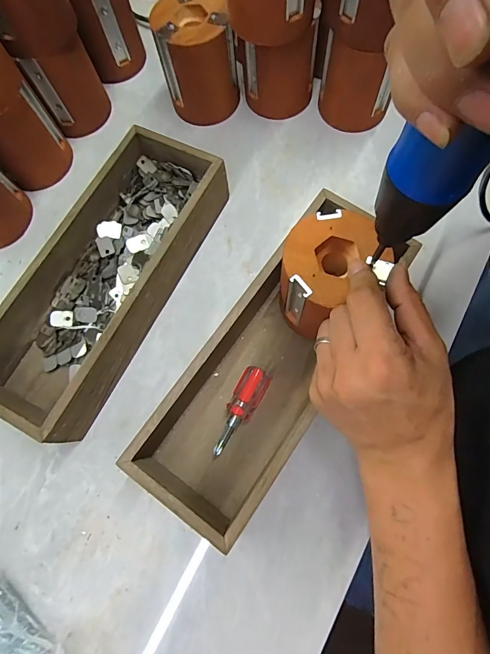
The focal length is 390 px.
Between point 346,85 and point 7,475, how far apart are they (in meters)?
0.485

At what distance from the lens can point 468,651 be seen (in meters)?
0.214

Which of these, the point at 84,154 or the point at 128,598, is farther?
the point at 84,154

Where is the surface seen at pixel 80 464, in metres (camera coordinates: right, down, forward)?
(-0.144, 0.119, 0.351)

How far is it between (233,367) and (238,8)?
12.38 inches

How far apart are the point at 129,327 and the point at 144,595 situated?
0.707 ft

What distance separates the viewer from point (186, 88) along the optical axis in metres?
0.396

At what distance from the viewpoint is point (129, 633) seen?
319 millimetres

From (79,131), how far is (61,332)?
24.9cm

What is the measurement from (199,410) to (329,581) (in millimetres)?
169

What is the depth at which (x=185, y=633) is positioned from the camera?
312 millimetres

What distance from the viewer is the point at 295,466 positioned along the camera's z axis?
33.7 centimetres

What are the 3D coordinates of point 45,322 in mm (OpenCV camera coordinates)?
(-190, -6, 373)

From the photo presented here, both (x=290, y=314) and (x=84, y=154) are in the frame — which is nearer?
(x=290, y=314)

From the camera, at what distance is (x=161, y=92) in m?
0.465

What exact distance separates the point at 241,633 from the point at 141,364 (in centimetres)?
23.0

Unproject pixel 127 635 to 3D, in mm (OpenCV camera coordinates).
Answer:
(-91, 237, 319)

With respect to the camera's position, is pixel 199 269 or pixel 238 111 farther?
pixel 238 111

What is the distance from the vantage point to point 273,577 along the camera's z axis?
321 mm

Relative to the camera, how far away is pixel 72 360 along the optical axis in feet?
1.186

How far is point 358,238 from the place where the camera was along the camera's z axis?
0.275m
